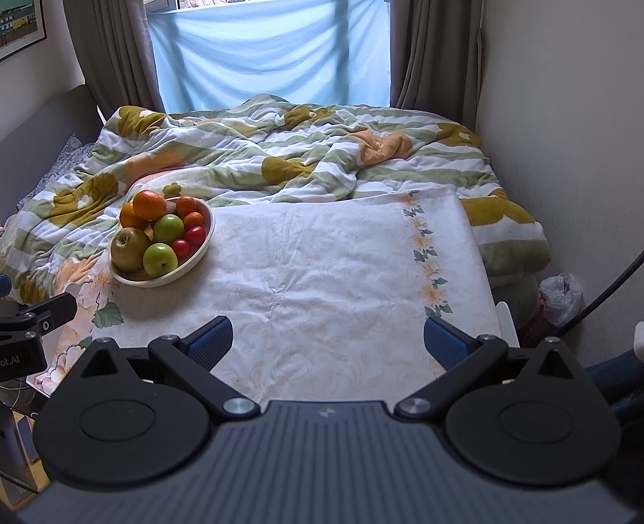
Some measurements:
Input: camera distance: point x=209, y=44 less than point x=164, y=328? True or false?
Output: false
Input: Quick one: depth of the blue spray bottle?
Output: I can't find the blue spray bottle in this picture.
Input: What's nearer the camera in this picture, point x=457, y=111 or point x=431, y=265?
Output: point x=431, y=265
Input: At which pixel can you see a plastic bag, and how far away, in centimetres?
Output: x=562, y=298, 62.4cm
Input: depth from camera for the bowl
Output: around 40.4cm
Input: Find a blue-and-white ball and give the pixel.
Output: This photo doesn't show any blue-and-white ball.
